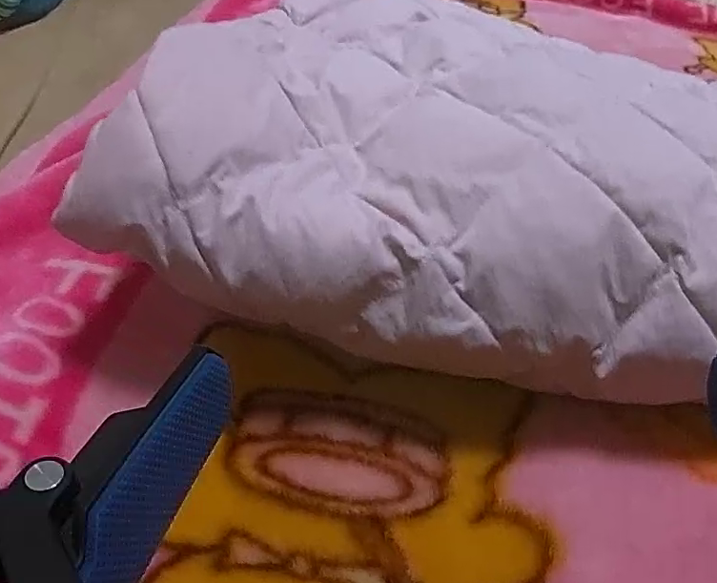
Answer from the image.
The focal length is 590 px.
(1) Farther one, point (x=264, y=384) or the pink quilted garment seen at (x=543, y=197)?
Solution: Point (x=264, y=384).
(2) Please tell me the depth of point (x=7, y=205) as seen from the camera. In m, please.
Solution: About 0.338 meters.
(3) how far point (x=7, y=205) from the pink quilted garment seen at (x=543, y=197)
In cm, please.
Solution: About 33.1 centimeters.
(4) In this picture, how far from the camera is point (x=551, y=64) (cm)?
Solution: About 28.6 centimeters.
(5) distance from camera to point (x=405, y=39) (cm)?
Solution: About 32.2 centimeters.
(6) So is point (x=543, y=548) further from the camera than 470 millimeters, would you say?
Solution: No.
